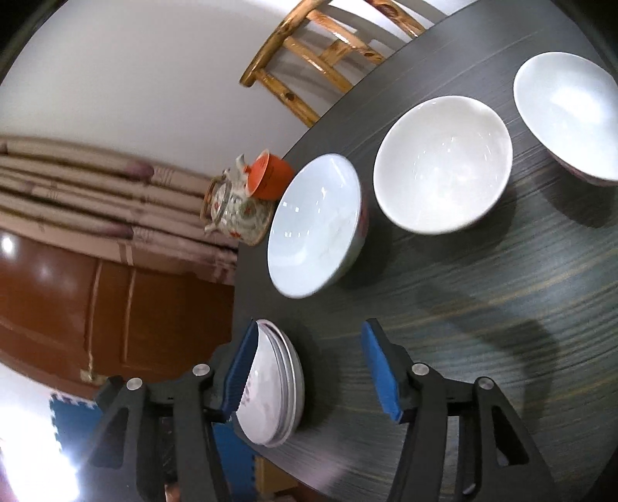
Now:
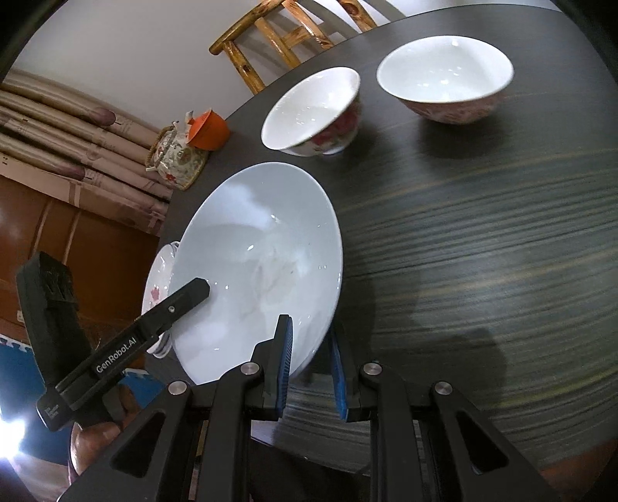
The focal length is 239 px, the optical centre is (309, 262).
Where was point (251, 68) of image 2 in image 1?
[295, 95]
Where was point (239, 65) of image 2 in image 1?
[280, 93]
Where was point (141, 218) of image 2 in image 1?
[203, 269]
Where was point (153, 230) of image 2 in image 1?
[219, 279]
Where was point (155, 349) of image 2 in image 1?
[261, 443]
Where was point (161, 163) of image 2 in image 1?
[222, 220]
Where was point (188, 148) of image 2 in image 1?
[250, 201]
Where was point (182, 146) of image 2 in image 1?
[243, 198]
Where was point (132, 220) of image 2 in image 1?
[195, 272]
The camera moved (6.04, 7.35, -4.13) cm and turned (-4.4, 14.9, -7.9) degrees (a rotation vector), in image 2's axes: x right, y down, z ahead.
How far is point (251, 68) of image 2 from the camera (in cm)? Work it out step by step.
Same point in image 1: (295, 95)
Lens distortion: too large to triangulate
Depth ~ 44.2 cm
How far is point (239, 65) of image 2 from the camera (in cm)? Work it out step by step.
Same point in image 1: (280, 93)
Lens distortion: too large to triangulate
Depth ~ 42.9 cm
